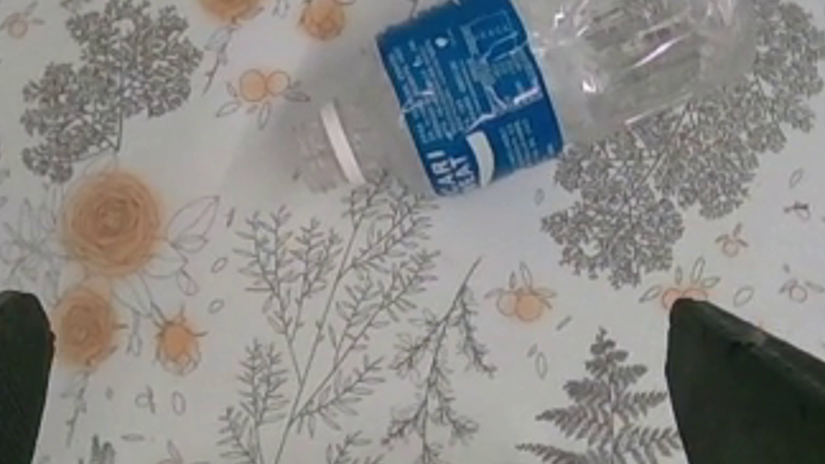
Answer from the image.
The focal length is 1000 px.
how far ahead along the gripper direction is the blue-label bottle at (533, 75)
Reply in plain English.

Depth-wise, along the approach, the blue-label bottle at (533, 75) lies in front of the fingers by 15.5 centimetres.

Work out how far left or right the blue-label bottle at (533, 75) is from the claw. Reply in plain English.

With respect to the gripper tips, the lateral displacement of the blue-label bottle at (533, 75) is 5.8 centimetres right.

